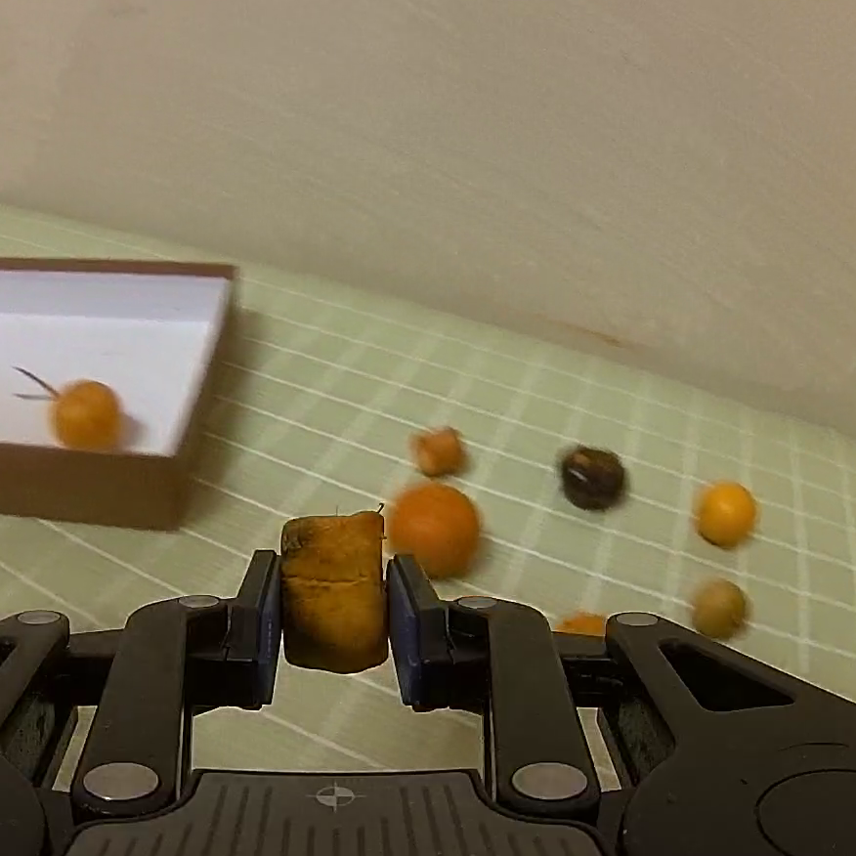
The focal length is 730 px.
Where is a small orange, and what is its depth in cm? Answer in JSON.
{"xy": [436, 524], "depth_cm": 31.1}
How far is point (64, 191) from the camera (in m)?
0.693
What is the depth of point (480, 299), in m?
0.552
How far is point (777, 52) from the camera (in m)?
0.367
